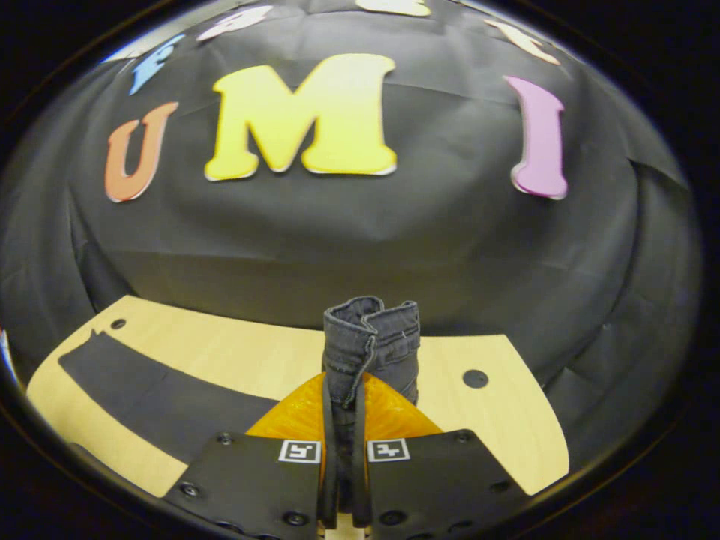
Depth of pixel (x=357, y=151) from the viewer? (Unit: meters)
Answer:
0.377 meters.
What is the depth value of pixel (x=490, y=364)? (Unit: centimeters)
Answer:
45.1 centimeters.
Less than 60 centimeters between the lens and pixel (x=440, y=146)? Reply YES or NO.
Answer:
YES.
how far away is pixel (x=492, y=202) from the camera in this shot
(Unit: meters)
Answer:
0.406 meters.
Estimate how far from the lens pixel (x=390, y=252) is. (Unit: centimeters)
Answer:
46.8 centimeters.
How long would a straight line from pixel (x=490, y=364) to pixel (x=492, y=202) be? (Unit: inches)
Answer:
15.5 inches.
